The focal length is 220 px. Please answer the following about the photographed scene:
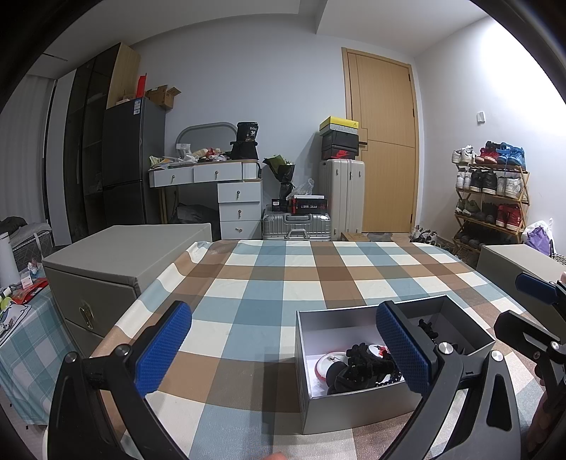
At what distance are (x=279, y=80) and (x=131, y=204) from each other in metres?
1.828

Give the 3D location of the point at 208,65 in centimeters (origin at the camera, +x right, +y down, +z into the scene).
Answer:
(-78.2, -184.6, 162.3)

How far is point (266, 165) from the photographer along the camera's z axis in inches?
77.44

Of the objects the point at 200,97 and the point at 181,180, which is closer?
the point at 181,180

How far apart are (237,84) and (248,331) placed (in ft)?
7.452

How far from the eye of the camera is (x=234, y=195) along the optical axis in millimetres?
1633

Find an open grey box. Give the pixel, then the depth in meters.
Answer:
[357, 406], 0.109 meters

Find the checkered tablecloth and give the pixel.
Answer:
(268,283)

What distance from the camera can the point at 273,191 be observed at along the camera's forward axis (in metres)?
2.026

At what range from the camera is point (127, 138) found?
4.475ft

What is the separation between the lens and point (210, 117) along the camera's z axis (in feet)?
5.971

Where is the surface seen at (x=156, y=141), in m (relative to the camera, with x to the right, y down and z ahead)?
(-1.212, -0.957, 1.656)

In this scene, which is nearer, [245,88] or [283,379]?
[283,379]

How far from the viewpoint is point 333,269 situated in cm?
42.6

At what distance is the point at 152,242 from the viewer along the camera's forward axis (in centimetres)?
43.6

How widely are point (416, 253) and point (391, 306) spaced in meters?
0.502

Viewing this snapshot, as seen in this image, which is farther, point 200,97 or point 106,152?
point 200,97

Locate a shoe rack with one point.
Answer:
(491,197)

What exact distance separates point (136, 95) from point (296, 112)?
169.0 cm

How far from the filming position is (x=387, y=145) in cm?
199.2
